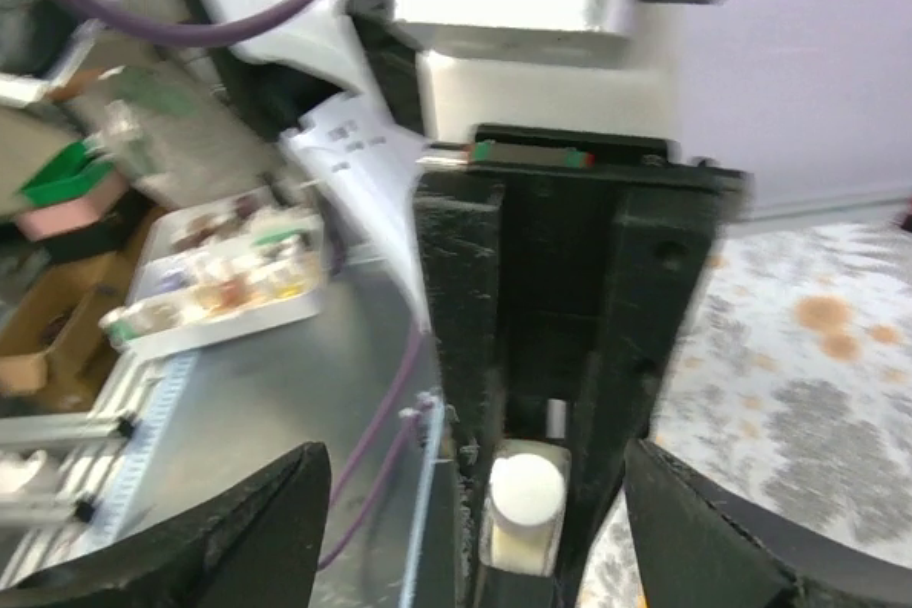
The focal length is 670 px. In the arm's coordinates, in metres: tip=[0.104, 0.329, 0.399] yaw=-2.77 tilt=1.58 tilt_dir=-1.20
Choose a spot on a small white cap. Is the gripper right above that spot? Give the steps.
Small white cap: pixel (528, 489)
Where the gripper would land: (503, 506)
Gap right in the image ≈ 0.012 m
Gap up in the image ≈ -0.009 m, ignoring height (the point only appears above the landing spot because of the viewpoint)
Image right, in the arm's axes = (cos(yaw), sin(yaw)) = (cos(-2.77), sin(-2.77)) = (-0.932, -0.363)
Image up, in the arm's axes = (-sin(yaw), cos(yaw)) = (0.363, -0.932)
Move = gap right × image right + gap up × image up = 0.012 × (-0.932, -0.363) + (-0.009) × (0.363, -0.932) = (-0.014, 0.004) m
Goal = tip + move = (0.104, 0.329) + (-0.014, 0.004) = (0.090, 0.333) m
Length of the move = √((-0.014)² + 0.004²) = 0.015 m
Lined up (within 0.02 m)? 0.015 < 0.02, so yes
